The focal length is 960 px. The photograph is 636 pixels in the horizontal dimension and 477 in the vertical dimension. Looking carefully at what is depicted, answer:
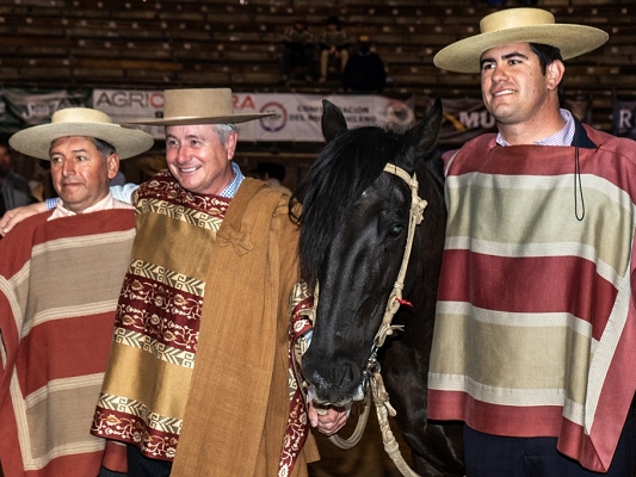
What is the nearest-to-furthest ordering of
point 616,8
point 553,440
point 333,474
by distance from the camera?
point 553,440, point 333,474, point 616,8

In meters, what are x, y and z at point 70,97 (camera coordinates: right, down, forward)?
(-4.10, -2.35, 15.76)

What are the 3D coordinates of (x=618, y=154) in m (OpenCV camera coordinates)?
(0.80, -0.22, 2.56)

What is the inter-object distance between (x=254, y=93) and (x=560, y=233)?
1367 centimetres

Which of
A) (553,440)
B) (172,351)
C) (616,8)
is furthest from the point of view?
(616,8)

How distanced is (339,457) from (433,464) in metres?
2.97

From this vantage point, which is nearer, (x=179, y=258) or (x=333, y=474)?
(x=179, y=258)

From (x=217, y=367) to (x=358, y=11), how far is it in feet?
59.6

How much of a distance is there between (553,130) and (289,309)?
1.02 meters

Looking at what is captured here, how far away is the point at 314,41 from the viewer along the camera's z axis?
18.3m

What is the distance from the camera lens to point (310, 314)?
2.82 meters

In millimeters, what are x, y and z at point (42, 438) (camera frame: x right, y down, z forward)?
(-1007, 730, 3466)

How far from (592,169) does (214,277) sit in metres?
1.22

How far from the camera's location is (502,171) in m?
2.70

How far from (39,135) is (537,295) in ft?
6.56

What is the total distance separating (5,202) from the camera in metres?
9.44

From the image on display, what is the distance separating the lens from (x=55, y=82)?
18.8 meters

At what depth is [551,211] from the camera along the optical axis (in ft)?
8.45

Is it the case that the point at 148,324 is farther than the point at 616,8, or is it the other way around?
the point at 616,8

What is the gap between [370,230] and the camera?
2757mm

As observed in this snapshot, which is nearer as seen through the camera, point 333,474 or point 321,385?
point 321,385

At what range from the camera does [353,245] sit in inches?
107

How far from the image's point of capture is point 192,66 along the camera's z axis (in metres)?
19.0
